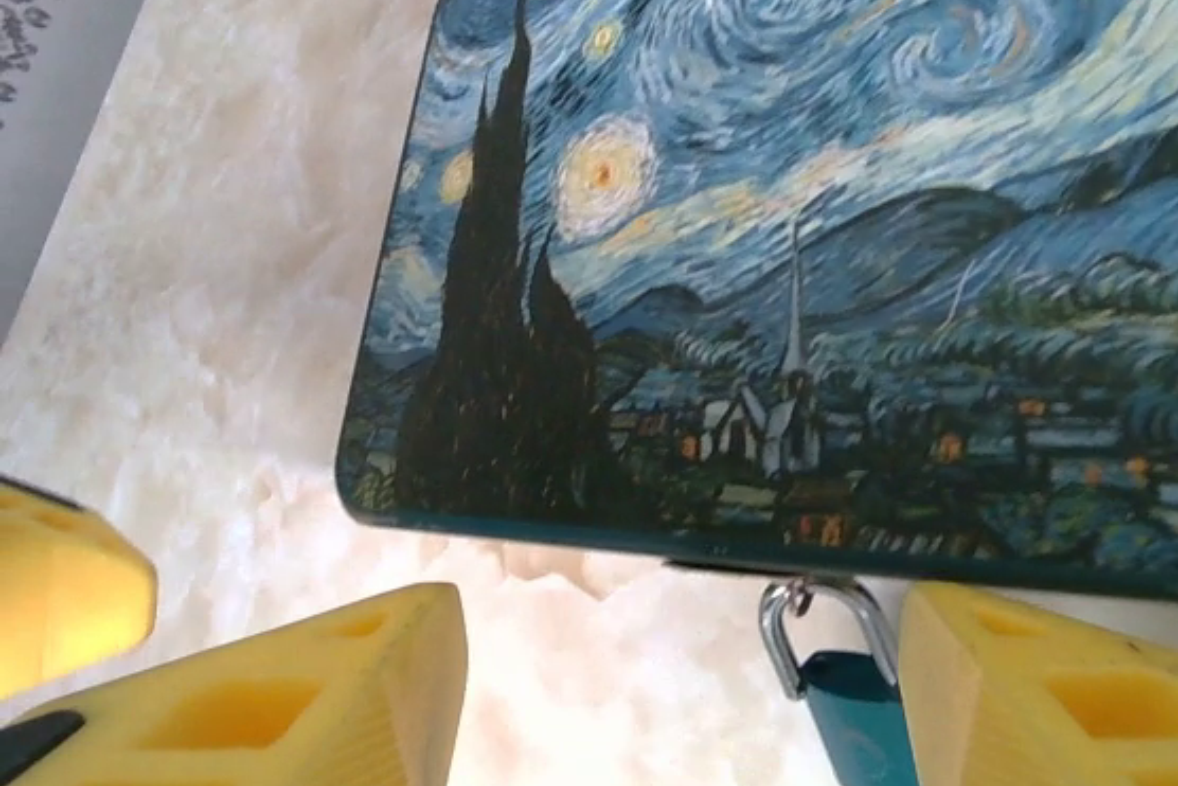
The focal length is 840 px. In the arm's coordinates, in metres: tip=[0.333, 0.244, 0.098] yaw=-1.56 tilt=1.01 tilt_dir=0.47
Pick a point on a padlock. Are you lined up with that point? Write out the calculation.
Padlock: at (859, 746)
Spot straight below the gripper: (744, 628)
Error right in the picture ≈ -0.010 m (as if seen from straight overhead; perspective puts the point's pixel right of the landing spot)
Error up in the picture ≈ -0.017 m
Picture right, in the arm's axes = (cos(yaw), sin(yaw)) = (cos(-1.56), sin(-1.56)) = (0.011, -1.000)
Picture up, in the arm's axes = (-sin(yaw), cos(yaw)) = (1.000, 0.011)
Move = error right × picture right + error up × picture up = -0.010 × (0.011, -1.000) + (-0.017) × (1.000, 0.011) = (-0.017, 0.010) m
New position = tip + move = (0.333, 0.244) + (-0.017, 0.010) = (0.316, 0.254) m
Length of the move = √((-0.017)² + 0.010²) = 0.01972 m
Lined up (within 0.02 m)? 0.01972 < 0.02, so yes
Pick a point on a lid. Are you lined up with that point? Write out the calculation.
Lid: at (890, 217)
Spot straight below the gripper: (744, 628)
Error right in the picture ≈ 0.026 m
Error up in the picture ≈ 0.049 m
Picture right, in the arm's axes = (cos(yaw), sin(yaw)) = (cos(-1.56), sin(-1.56)) = (0.011, -1.000)
Picture up, in the arm's axes = (-sin(yaw), cos(yaw)) = (1.000, 0.011)
Move = error right × picture right + error up × picture up = 0.026 × (0.011, -1.000) + 0.049 × (1.000, 0.011) = (0.049, -0.025) m
New position = tip + move = (0.333, 0.244) + (0.049, -0.025) = (0.382, 0.219) m
Length of the move = √(0.049² + (-0.025)²) = 0.055 m
Lined up (within 0.02 m)? 0.055 ≥ 0.02, so no
